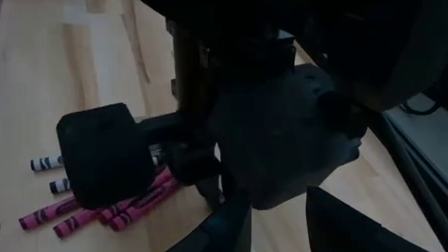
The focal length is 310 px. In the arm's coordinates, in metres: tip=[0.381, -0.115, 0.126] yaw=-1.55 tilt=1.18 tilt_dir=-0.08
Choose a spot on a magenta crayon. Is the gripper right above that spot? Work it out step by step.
Magenta crayon: pixel (67, 206)
Spot straight below the gripper: below the image
Gap right in the image ~ -0.116 m
Gap up in the image ~ 0.062 m
Image right, in the arm's axes = (cos(yaw), sin(yaw)) = (cos(-1.55), sin(-1.55)) = (0.021, -1.000)
Image up, in the arm's axes = (-sin(yaw), cos(yaw)) = (1.000, 0.021)
Move = gap right * image right + gap up * image up = -0.116 * (0.021, -1.000) + 0.062 * (1.000, 0.021) = (0.060, 0.117) m
New position = tip + move = (0.381, -0.115) + (0.060, 0.117) = (0.441, 0.002) m
Distance to move = sqrt(0.060**2 + 0.117**2) = 0.131 m
Lined up (within 0.02 m)? 0.131 >= 0.02, so no
